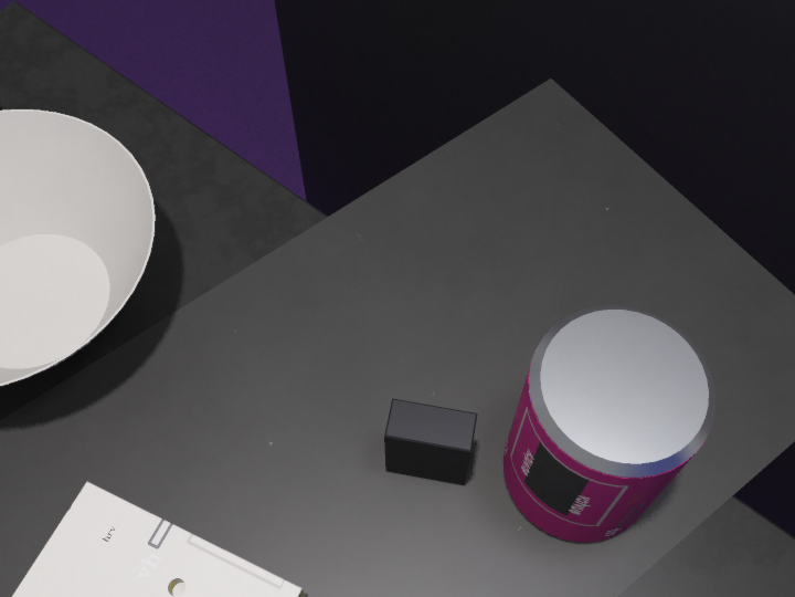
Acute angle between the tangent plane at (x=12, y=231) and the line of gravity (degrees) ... 34
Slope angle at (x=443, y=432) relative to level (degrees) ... 0
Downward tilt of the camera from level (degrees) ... 61
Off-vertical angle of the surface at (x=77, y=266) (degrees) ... 90
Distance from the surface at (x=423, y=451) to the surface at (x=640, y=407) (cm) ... 10.8
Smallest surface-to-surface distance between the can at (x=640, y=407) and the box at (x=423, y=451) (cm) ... 1.7
